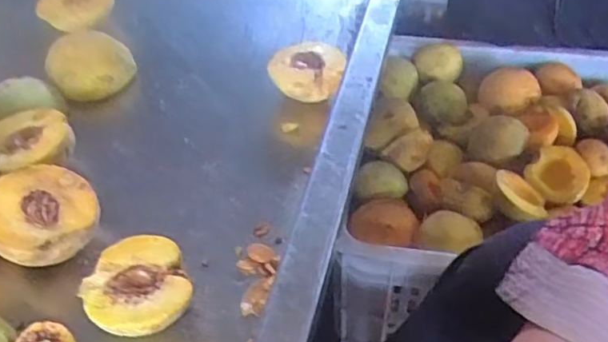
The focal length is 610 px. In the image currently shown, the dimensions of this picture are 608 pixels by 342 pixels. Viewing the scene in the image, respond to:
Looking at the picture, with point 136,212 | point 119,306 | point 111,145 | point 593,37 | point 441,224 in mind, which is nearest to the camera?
point 119,306

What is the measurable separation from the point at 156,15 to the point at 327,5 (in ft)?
0.56

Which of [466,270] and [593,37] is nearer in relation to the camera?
[466,270]

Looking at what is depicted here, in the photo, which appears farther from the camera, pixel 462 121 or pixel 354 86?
pixel 462 121

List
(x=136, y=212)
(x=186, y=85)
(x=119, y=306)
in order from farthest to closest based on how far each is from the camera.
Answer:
1. (x=186, y=85)
2. (x=136, y=212)
3. (x=119, y=306)

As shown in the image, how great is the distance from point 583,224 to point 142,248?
0.816ft

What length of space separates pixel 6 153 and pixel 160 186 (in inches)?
4.26

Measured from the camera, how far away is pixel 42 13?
568 mm

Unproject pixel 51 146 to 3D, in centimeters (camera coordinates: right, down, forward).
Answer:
(-17.8, -1.7, 43.5)

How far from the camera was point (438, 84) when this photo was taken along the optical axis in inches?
30.06

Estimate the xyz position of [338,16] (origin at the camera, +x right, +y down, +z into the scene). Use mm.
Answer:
(34, -153, 597)

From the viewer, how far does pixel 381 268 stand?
0.59m

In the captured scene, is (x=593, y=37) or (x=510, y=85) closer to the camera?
(x=510, y=85)

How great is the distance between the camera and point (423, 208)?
0.65 meters

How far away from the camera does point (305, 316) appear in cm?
32.3

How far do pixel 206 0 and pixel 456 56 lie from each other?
0.34 meters

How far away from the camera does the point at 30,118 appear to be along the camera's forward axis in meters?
0.46

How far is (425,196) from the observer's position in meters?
0.65

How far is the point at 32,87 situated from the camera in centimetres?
49.6

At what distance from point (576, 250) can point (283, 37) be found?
378 mm

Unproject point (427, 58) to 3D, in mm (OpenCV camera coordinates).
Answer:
(160, -146, 779)

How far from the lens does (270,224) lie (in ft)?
1.39

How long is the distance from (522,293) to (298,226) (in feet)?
0.45
